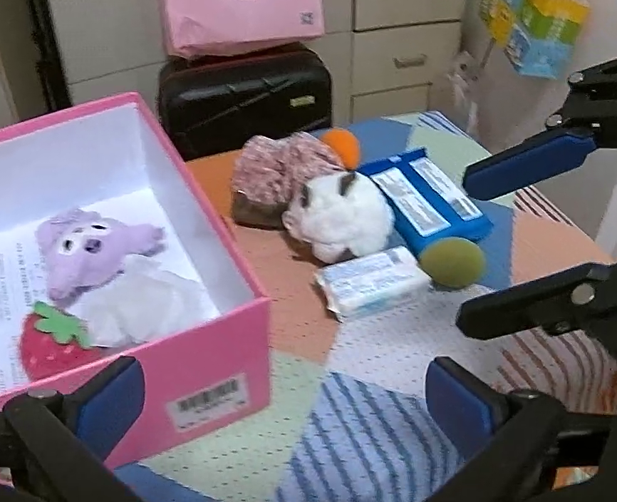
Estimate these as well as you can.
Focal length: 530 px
How far do you reckon the spot at (430, 99) is from the spot at (600, 95), in centimeters? Number only.
Answer: 135.9
Between the spot at (480, 169) and the spot at (521, 383), which is at greater depth?
Answer: spot at (521, 383)
Roughly how far is the spot at (521, 383) from the spot at (594, 364) in the actual scene, in centimeters? Number only.
Answer: 6.8
Let me check the distance from the spot at (524, 202) to the spot at (239, 435). Report lengths in centimeters. Number only.
Answer: 36.6
How do the spot at (524, 202) and the spot at (594, 364) compare, which is closer to the camera?
Answer: spot at (594, 364)
How far back from the lens is the spot at (430, 99), in centimeters? Number only.
Answer: 146.2
